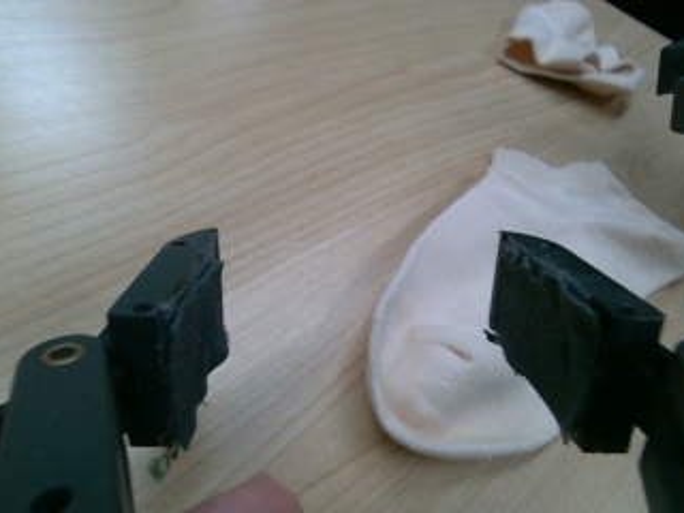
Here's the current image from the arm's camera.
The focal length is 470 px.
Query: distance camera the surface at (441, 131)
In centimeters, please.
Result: ~23.8 cm
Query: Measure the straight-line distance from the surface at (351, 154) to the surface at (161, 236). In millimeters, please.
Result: ~92 mm
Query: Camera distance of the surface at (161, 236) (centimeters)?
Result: ~14.8 cm
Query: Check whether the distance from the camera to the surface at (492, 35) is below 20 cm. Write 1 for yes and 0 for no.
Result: 0
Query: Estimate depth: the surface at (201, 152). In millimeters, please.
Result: ~178 mm
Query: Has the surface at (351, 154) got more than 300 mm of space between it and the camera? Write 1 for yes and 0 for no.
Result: 0
